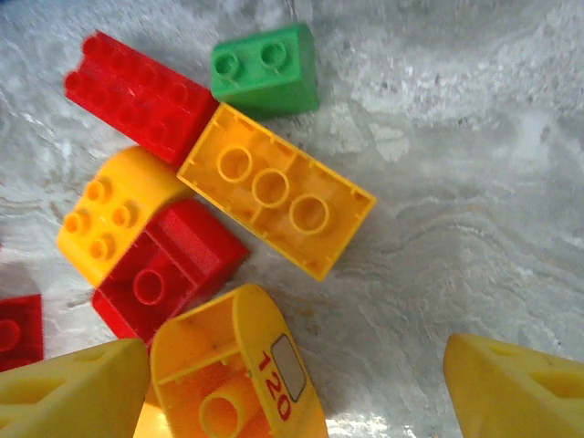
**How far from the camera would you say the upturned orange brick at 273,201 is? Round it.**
Approximately 12 cm.

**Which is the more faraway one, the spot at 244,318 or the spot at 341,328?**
The spot at 341,328.

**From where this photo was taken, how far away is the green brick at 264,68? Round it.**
Approximately 12 cm.

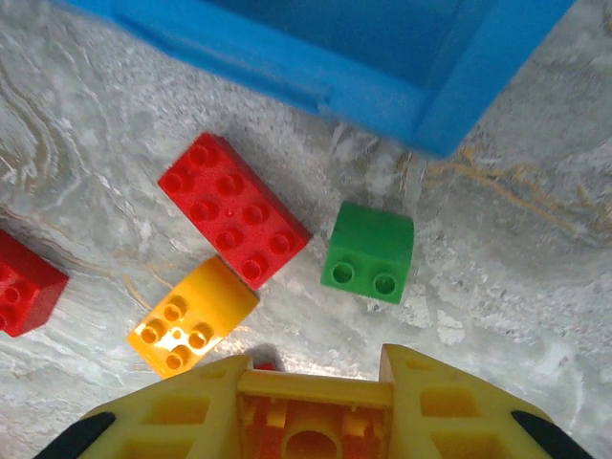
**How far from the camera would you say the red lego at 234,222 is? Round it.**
Approximately 16 cm.

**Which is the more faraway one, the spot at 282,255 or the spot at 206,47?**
The spot at 282,255.

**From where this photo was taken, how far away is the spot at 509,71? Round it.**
Approximately 9 cm.

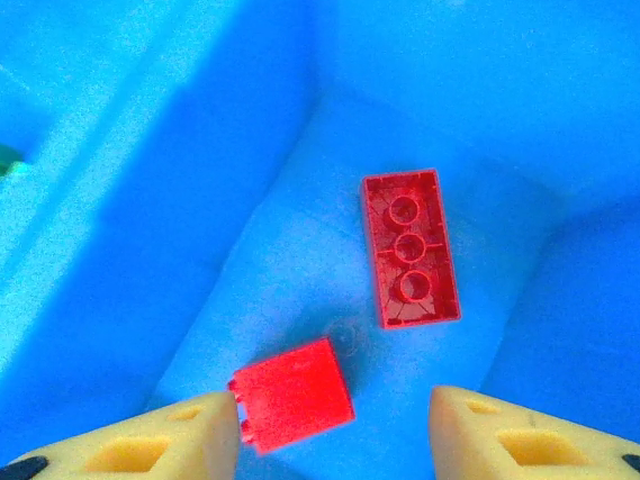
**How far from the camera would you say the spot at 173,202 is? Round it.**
Approximately 12 cm.

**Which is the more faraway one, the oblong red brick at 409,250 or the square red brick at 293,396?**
The oblong red brick.

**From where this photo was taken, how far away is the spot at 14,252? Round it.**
Approximately 9 cm.

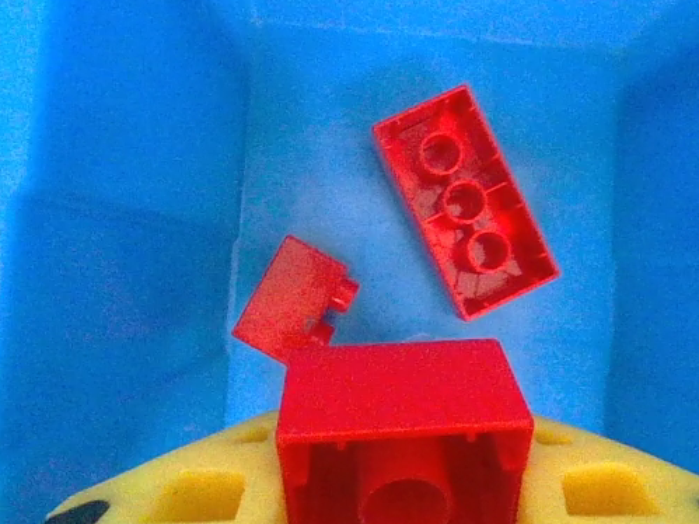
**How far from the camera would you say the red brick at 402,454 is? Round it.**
Approximately 7 cm.

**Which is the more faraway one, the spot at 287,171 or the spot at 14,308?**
The spot at 287,171.

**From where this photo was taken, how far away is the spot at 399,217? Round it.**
Approximately 18 cm.

